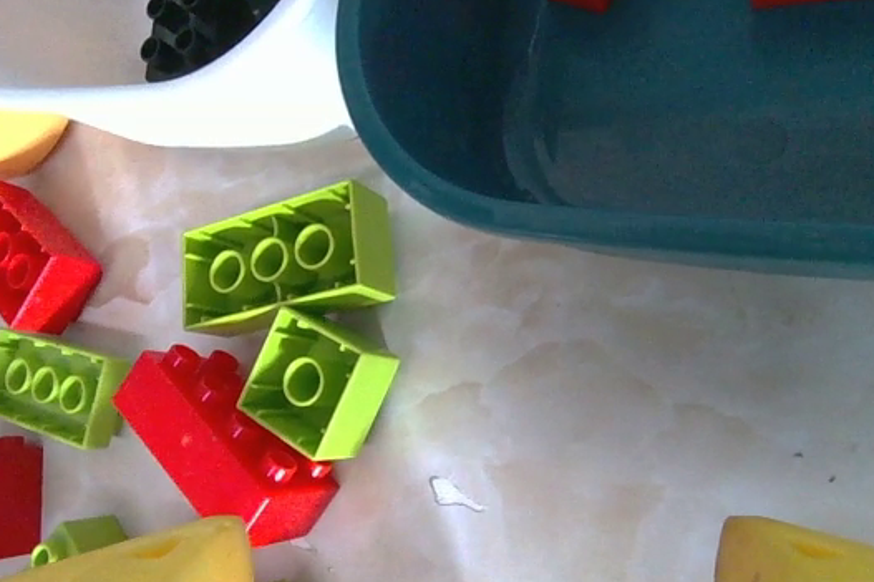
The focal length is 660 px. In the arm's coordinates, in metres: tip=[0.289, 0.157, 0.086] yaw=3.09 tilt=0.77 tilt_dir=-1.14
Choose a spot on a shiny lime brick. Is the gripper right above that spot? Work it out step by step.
Shiny lime brick: pixel (312, 251)
Where the gripper would land: (609, 506)
Gap right in the image ≈ -0.078 m
Gap up in the image ≈ 0.070 m
Image right, in the arm's axes = (cos(yaw), sin(yaw)) = (cos(3.09), sin(3.09)) = (-0.999, 0.052)
Image up, in the arm's axes = (-sin(yaw), cos(yaw)) = (-0.052, -0.999)
Move = gap right * image right + gap up * image up = -0.078 * (-0.999, 0.052) + 0.070 * (-0.052, -0.999) = (0.074, -0.074) m
New position = tip + move = (0.289, 0.157) + (0.074, -0.074) = (0.363, 0.083) m
Length of the move = sqrt(0.074^2 + (-0.074)^2) = 0.105 m
Lined up (within 0.02 m)? 0.105 >= 0.02, so no
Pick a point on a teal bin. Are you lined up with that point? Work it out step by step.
Teal bin: pixel (689, 126)
Where the gripper would land: (609, 506)
Gap right in the image ≈ 0.026 m
Gap up in the image ≈ 0.094 m
Image right, in the arm's axes = (cos(yaw), sin(yaw)) = (cos(3.09), sin(3.09)) = (-0.999, 0.052)
Image up, in the arm's axes = (-sin(yaw), cos(yaw)) = (-0.052, -0.999)
Move = gap right * image right + gap up * image up = 0.026 * (-0.999, 0.052) + 0.094 * (-0.052, -0.999) = (-0.031, -0.093) m
New position = tip + move = (0.289, 0.157) + (-0.031, -0.093) = (0.258, 0.064) m
Length of the move = sqrt((-0.031)^2 + (-0.093)^2) = 0.098 m
Lined up (within 0.02 m)? 0.098 >= 0.02, so no
